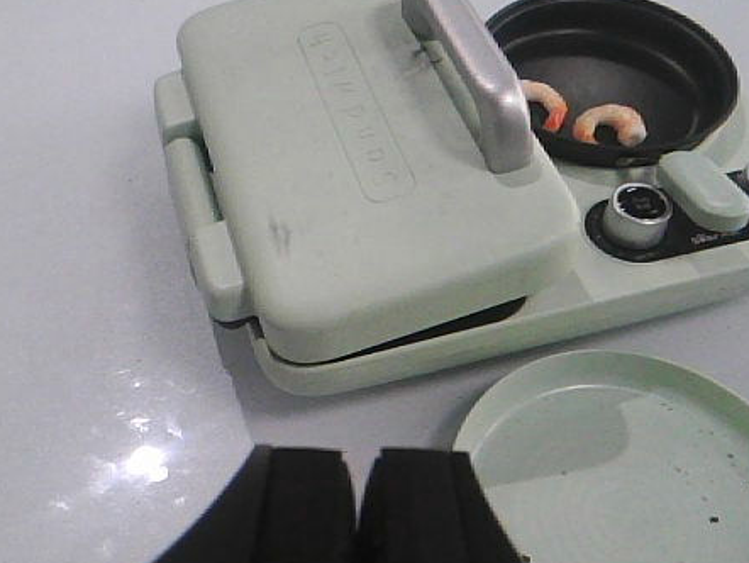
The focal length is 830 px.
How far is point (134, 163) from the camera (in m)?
0.58
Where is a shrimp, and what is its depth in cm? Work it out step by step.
Pixel: (622, 119)
Opposite edges: (575, 121), (644, 127)
Apparent size = sqrt((644 - 575)**2 + (127 - 121)**2) = 69 px
Real size ~ 4.2 cm
Distance = focal length * real size / apparent size = 830 * 4.2 / 69 = 50.5 cm
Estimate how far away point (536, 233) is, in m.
0.40
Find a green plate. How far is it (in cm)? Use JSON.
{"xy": [660, 509], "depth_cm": 42.5}
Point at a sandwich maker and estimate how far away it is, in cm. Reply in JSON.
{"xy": [385, 217], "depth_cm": 40.6}
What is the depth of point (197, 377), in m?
0.47
